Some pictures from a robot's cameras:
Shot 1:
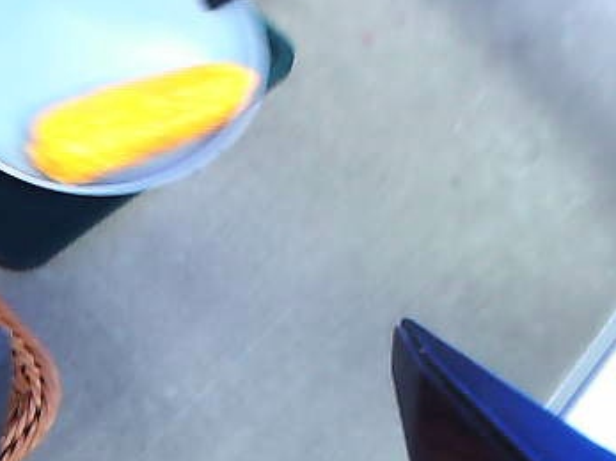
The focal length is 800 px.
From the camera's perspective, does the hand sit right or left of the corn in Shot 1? right
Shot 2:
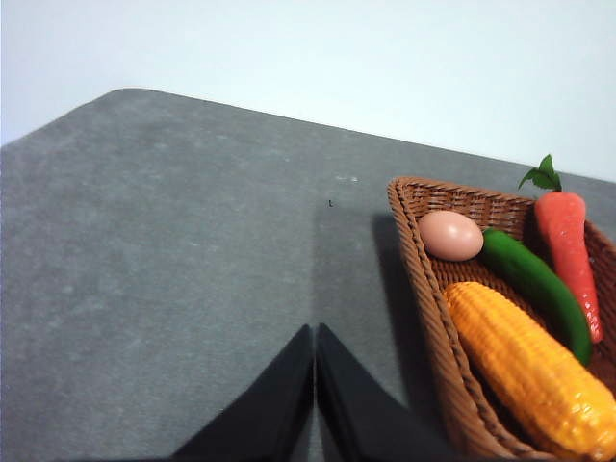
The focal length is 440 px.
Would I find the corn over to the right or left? right
